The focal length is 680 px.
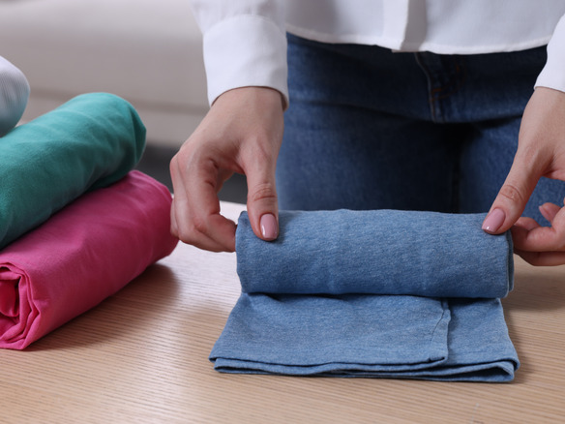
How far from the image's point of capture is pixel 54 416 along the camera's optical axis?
460 millimetres

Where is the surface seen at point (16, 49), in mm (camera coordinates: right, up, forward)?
(-769, 470, 2001)

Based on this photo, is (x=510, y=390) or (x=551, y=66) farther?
(x=551, y=66)

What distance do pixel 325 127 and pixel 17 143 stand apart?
0.40 meters

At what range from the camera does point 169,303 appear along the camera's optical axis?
0.63 meters

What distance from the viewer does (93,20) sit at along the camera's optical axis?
197 cm

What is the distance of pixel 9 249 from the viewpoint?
572 mm

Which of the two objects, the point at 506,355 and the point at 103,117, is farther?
the point at 103,117

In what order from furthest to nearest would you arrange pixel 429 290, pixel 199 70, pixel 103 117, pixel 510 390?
pixel 199 70 → pixel 103 117 → pixel 429 290 → pixel 510 390

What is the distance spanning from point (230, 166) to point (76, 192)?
0.15 metres

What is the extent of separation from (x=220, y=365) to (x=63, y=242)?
185mm

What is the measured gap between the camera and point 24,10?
2073 mm

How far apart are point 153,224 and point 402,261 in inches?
10.1

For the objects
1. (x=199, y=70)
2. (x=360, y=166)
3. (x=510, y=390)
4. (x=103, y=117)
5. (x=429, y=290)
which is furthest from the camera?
(x=199, y=70)

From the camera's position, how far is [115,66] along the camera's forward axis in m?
1.94

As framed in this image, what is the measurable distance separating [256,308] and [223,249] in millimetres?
75

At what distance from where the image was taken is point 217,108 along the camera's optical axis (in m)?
0.65

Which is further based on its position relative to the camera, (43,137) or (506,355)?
(43,137)

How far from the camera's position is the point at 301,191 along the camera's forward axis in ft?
3.06

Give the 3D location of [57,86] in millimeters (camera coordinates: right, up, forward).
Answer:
(-666, 372, 2041)

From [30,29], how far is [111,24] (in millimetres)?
246

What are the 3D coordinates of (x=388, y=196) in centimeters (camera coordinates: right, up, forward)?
(14, 2, 91)

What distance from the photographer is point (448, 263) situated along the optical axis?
1.79ft
